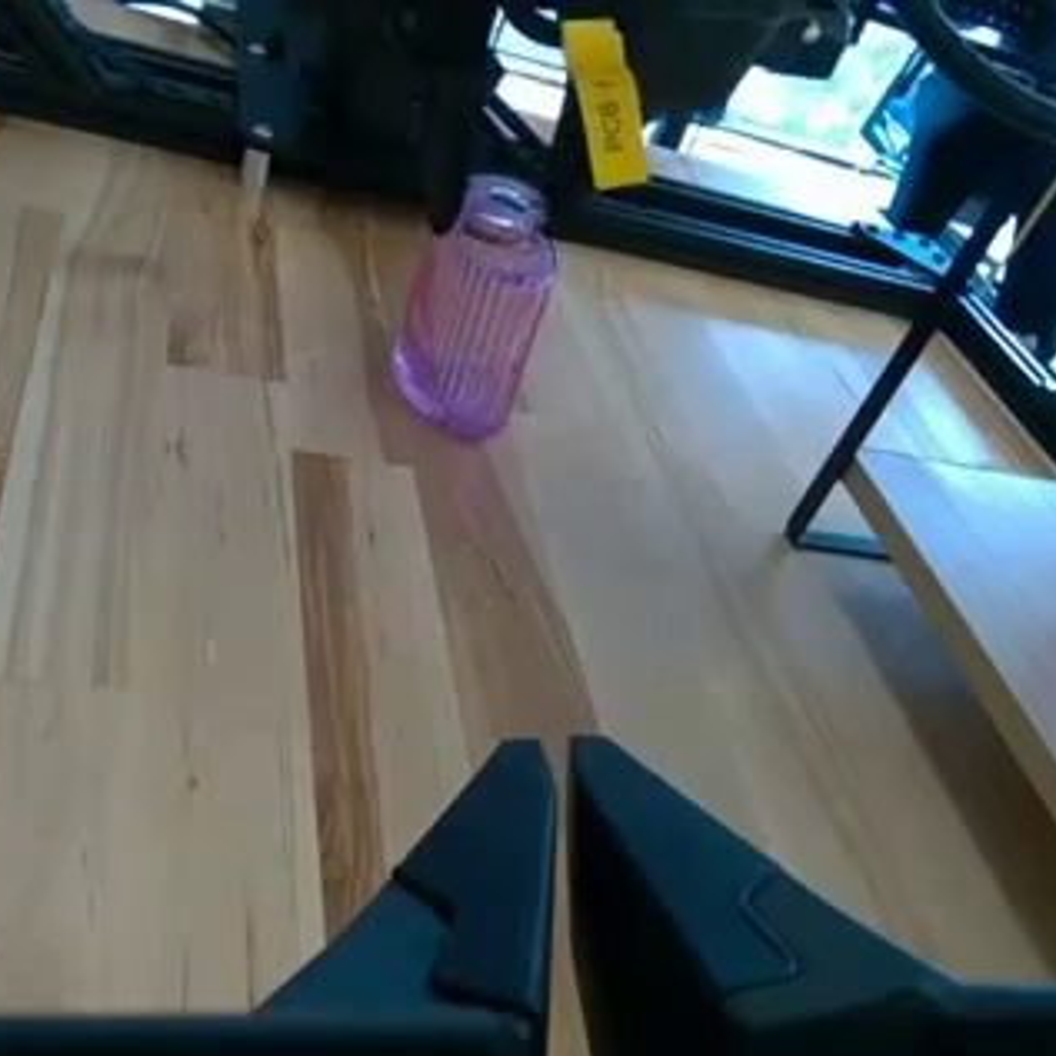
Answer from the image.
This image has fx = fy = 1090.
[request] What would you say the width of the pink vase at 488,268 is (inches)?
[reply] Just about 1.9in.
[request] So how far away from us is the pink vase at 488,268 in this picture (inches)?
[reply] 15.1in or so.
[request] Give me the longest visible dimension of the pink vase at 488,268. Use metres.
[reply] 0.091m, roughly.
